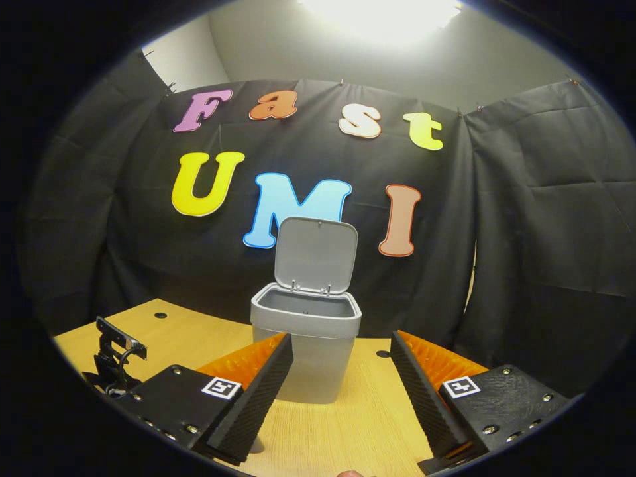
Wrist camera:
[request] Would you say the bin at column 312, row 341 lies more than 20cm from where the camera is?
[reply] Yes.
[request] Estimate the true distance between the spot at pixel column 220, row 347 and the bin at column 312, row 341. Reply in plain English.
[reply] The estimated distance from the bin at column 312, row 341 to the spot at pixel column 220, row 347 is 40.5cm.
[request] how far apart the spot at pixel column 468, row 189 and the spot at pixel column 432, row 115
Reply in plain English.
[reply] The actual distance between the spot at pixel column 468, row 189 and the spot at pixel column 432, row 115 is close to 49.7cm.
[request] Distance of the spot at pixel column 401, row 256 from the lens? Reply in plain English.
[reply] From where the picture was taken, the spot at pixel column 401, row 256 is about 76.5cm away.
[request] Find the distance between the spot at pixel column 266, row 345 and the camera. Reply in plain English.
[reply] From the viewpoint of this photo, the spot at pixel column 266, row 345 is 12.6cm away.
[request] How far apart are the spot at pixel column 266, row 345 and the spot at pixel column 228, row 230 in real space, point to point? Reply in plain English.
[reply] From the spot at pixel column 266, row 345 to the spot at pixel column 228, row 230 it is 67.2cm.
